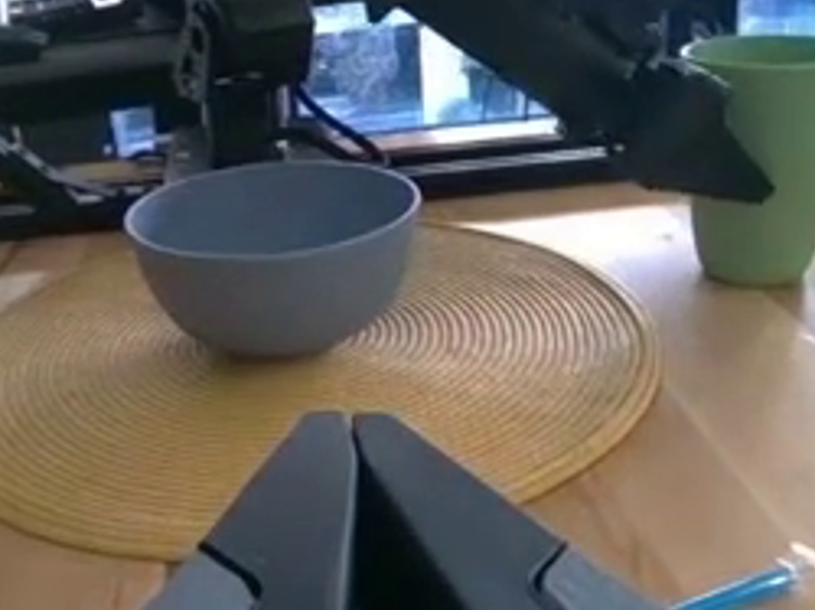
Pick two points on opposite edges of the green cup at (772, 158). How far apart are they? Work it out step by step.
Real size ≈ 13.5 cm
Endpoints: (772, 37), (772, 285)
Apparent size = 285 - 37 = 248 px
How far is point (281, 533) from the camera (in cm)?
7.7
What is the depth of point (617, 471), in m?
0.42
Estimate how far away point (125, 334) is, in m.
0.57
